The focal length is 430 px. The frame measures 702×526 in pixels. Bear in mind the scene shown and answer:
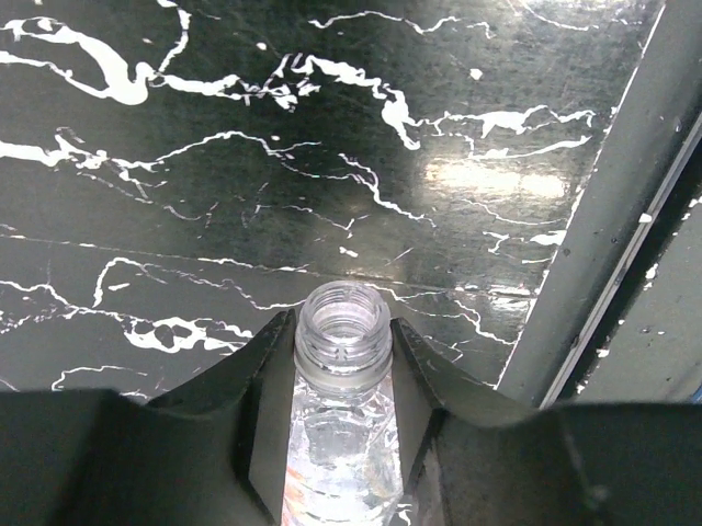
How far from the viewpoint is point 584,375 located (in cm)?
22.9

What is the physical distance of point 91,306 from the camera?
0.216 meters

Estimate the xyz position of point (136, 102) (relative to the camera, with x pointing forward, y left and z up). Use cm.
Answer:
(15.8, 8.0, 6.1)

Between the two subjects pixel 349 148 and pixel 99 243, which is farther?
pixel 99 243

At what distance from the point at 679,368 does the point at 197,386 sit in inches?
9.56

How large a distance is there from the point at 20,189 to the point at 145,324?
0.271 ft

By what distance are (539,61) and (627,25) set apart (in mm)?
28

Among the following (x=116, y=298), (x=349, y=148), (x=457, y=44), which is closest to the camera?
(x=457, y=44)

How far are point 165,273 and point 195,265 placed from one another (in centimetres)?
1.7

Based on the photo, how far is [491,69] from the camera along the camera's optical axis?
14.6cm

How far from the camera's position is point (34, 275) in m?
0.206

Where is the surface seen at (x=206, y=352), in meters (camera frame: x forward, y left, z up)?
(0.231, 0.079, -0.046)

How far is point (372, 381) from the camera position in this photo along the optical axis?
13.3cm

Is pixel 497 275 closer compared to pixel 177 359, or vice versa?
pixel 497 275

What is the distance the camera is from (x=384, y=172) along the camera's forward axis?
0.169m

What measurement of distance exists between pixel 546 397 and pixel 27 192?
28.0 centimetres

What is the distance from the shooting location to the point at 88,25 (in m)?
0.144

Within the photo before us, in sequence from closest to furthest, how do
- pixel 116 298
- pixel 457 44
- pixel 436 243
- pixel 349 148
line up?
1. pixel 457 44
2. pixel 349 148
3. pixel 436 243
4. pixel 116 298

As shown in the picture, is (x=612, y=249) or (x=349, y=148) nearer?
(x=349, y=148)

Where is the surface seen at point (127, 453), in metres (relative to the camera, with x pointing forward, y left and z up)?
(0.038, 0.020, -0.017)

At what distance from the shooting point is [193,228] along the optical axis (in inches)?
7.37

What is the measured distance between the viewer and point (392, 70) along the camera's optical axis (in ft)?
0.485
